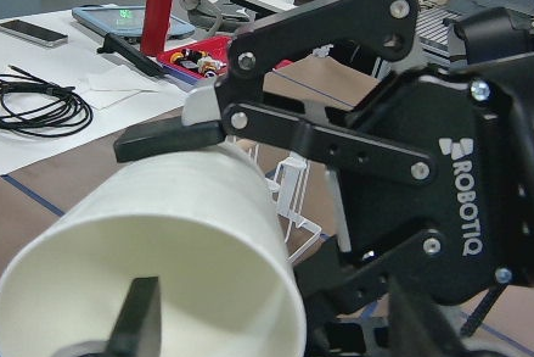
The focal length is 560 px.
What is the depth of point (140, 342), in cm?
11.8
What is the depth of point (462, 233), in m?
0.180
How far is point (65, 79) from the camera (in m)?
1.224
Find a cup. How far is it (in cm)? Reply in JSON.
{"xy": [185, 218], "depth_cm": 13.1}
